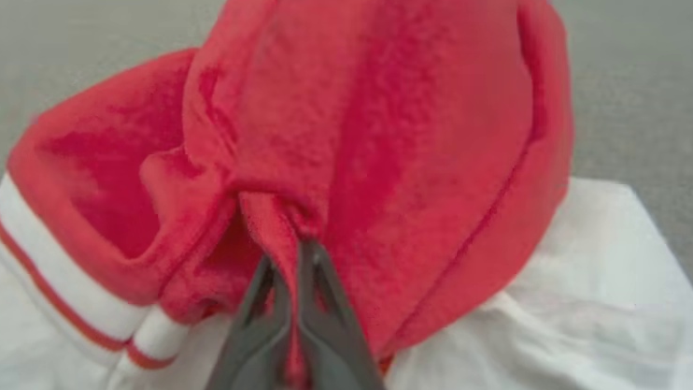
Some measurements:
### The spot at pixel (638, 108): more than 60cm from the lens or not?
no

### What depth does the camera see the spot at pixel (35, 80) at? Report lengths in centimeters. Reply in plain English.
The spot at pixel (35, 80) lies at roughly 26.6cm from the camera.

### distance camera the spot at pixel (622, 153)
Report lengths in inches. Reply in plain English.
The distance from the camera to the spot at pixel (622, 153) is 8.8in.

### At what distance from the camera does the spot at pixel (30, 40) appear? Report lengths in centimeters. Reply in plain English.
Measured from the camera, the spot at pixel (30, 40) is 30.2cm away.

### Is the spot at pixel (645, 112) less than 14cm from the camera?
no

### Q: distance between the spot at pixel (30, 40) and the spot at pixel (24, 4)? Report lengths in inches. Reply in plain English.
Taking depth into account, the spot at pixel (30, 40) and the spot at pixel (24, 4) are 3.0in apart.

